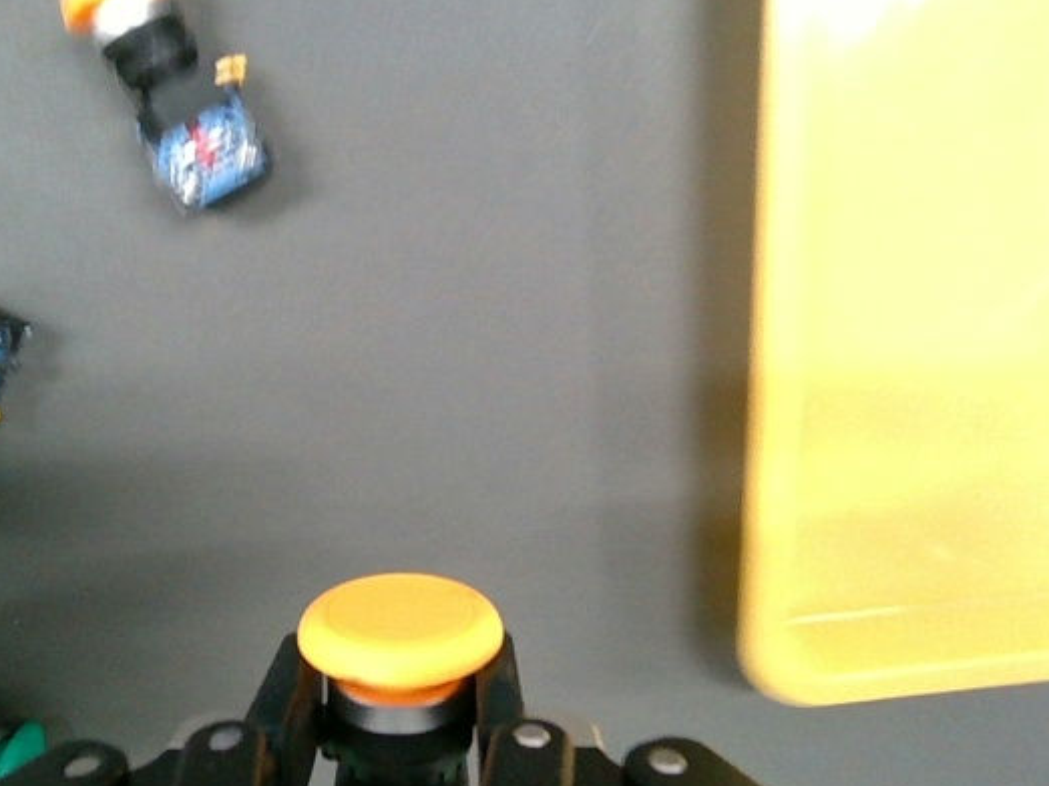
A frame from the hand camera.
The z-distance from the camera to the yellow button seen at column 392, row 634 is 14.3 cm.
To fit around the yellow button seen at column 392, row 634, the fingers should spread 3.7 cm.
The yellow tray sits 33.8 cm from the camera.
